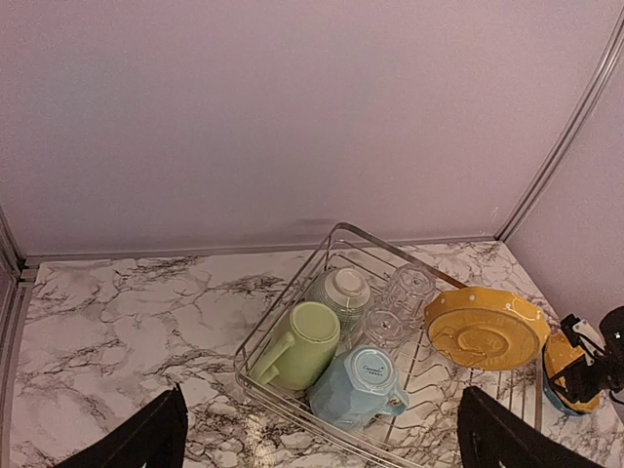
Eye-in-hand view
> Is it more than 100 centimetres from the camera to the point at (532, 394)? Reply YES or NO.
NO
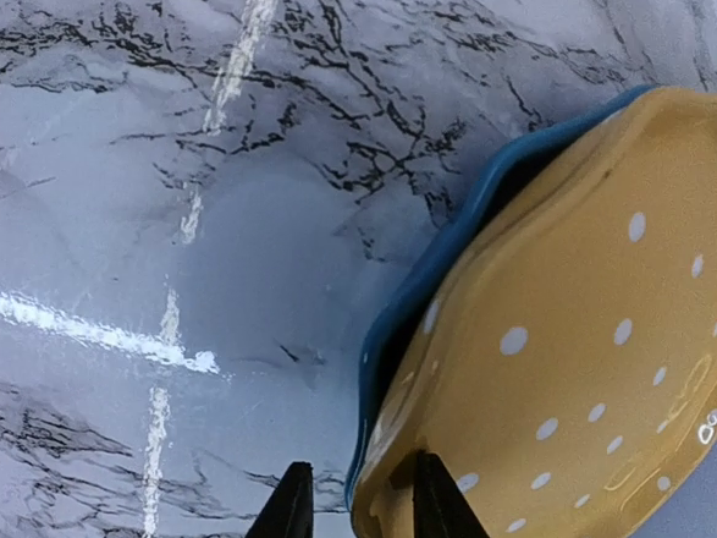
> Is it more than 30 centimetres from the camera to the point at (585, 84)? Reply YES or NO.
NO
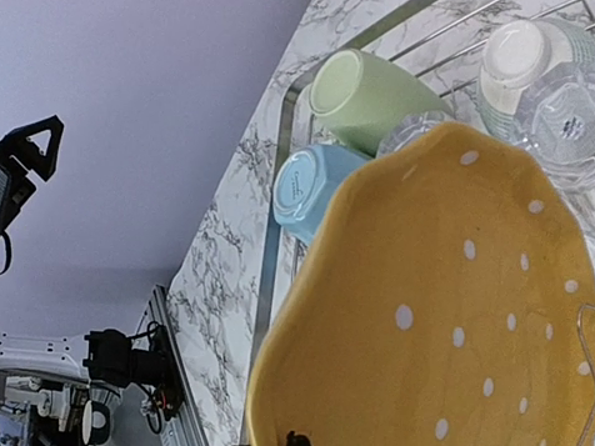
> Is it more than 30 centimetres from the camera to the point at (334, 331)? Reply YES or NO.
NO
